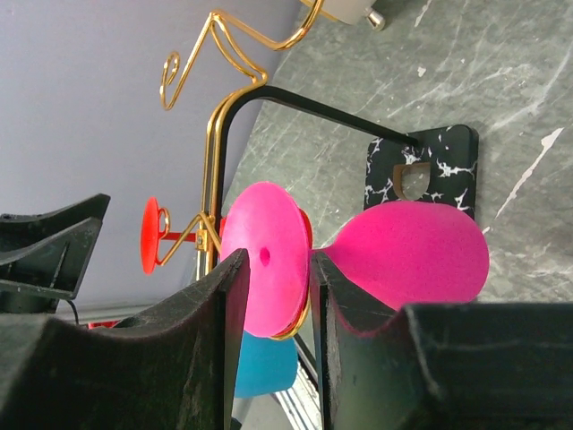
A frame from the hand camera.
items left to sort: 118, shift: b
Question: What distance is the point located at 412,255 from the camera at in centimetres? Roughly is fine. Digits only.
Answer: 21

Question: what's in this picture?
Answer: a close-up from a robot gripper shows dark gripper fingers by a gold and black metal rack holding pink, red and blue rounded items, over a grey marbled surface.

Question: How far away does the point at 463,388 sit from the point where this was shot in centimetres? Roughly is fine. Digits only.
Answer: 3

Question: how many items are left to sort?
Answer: there are 118 items left to sort.

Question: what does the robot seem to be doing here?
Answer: it seems to be putting a pink item on the rack or taking it off.

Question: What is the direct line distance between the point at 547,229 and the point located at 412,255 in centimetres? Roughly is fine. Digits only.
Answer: 21

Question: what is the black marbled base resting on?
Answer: the grey marbled surface

